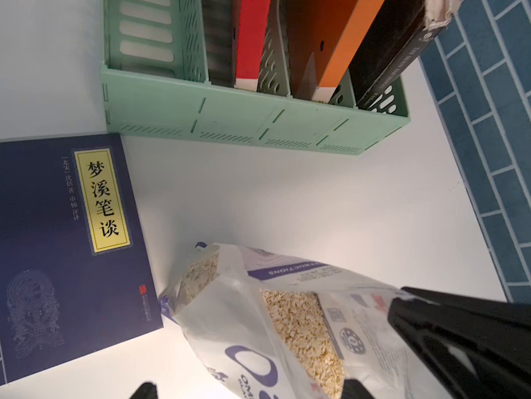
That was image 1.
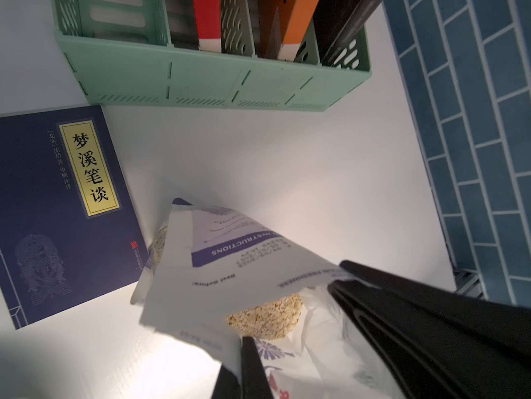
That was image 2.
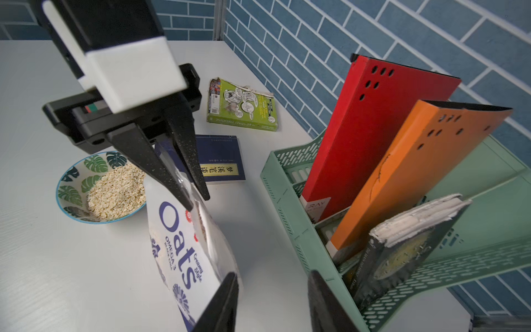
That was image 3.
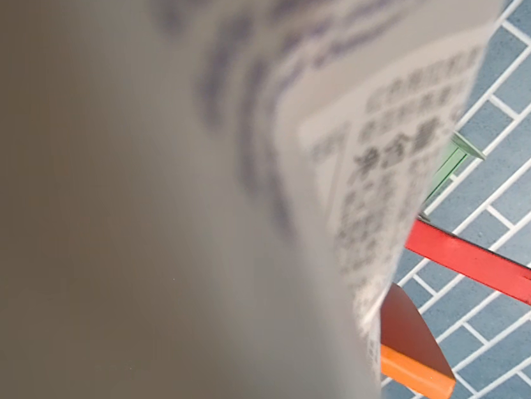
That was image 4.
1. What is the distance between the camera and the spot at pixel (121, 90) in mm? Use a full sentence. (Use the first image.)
The z-distance from the camera to the spot at pixel (121, 90) is 237 mm.
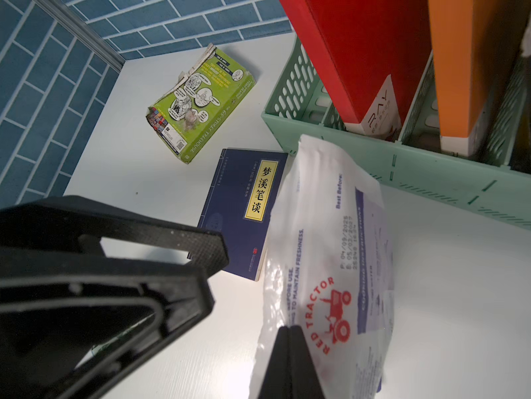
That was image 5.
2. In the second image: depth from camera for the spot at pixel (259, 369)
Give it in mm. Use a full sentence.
The camera depth at the spot at pixel (259, 369) is 71 mm.
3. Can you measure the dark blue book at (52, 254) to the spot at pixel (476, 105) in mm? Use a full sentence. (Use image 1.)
The direct distance between the dark blue book at (52, 254) and the spot at pixel (476, 105) works out to 653 mm.
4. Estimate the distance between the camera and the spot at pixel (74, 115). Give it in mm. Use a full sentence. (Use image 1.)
Looking through the camera, the spot at pixel (74, 115) is about 284 mm away.
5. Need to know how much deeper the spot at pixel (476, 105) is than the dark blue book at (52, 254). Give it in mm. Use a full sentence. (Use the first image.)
Behind the dark blue book at (52, 254), at a greater camera distance, sits the spot at pixel (476, 105), by 301 mm.
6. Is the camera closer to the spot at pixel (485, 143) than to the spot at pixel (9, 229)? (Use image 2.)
no
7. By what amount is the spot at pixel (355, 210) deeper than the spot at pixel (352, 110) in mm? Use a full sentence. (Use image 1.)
Measured from the camera, the spot at pixel (355, 210) sits behind the spot at pixel (352, 110) by 101 mm.
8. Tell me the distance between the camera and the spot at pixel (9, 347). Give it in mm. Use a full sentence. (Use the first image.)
Looking through the camera, the spot at pixel (9, 347) is about 213 mm away.
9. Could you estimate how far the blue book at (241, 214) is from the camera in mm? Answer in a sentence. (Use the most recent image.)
The camera's distance to the blue book at (241, 214) comes out to 356 mm.
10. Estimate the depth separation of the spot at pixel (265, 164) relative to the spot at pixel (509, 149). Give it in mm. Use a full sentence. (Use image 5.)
The spot at pixel (265, 164) is more remote from the camera than the spot at pixel (509, 149) by 202 mm.
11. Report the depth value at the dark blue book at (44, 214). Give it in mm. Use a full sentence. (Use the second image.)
The dark blue book at (44, 214) lies at roughly 197 mm from the camera.
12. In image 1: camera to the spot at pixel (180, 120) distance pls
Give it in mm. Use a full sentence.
The range from the camera to the spot at pixel (180, 120) is 289 mm.
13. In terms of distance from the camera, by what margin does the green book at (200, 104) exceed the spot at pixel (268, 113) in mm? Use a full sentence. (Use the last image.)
The extra depth of the green book at (200, 104) over the spot at pixel (268, 113) is 147 mm.
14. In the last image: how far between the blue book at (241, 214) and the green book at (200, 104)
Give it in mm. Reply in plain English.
Straight-line distance, the blue book at (241, 214) to the green book at (200, 104): 227 mm.
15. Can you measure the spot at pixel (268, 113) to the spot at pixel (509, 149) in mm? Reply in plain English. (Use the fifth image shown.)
Straight-line distance, the spot at pixel (268, 113) to the spot at pixel (509, 149): 241 mm.
